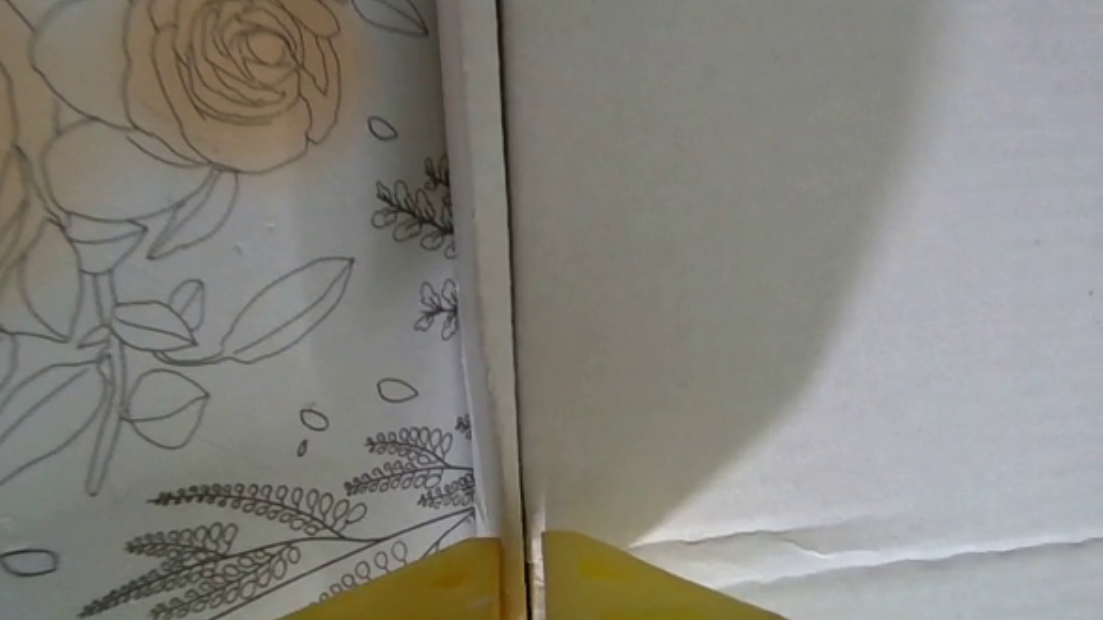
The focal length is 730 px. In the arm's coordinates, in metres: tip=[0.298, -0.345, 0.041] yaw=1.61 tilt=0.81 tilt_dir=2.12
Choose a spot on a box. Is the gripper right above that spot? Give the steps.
Box: pixel (782, 134)
Spot straight below the gripper: (417, 523)
Gap right in the image ≈ 0.048 m
Gap up in the image ≈ 0.058 m
Image right, in the arm's axes = (cos(yaw), sin(yaw)) = (cos(1.61), sin(1.61)) = (-0.039, 0.999)
Image up, in the arm's axes = (-sin(yaw), cos(yaw)) = (-0.999, -0.039)
Move = gap right * image right + gap up * image up = 0.048 * (-0.039, 0.999) + 0.058 * (-0.999, -0.039) = (-0.060, 0.046) m
New position = tip + move = (0.298, -0.345) + (-0.060, 0.046) = (0.238, -0.299) m
Distance to move = sqrt((-0.060)^2 + 0.046^2) = 0.076 m
Lined up (within 0.02 m)? 0.076 >= 0.02, so no
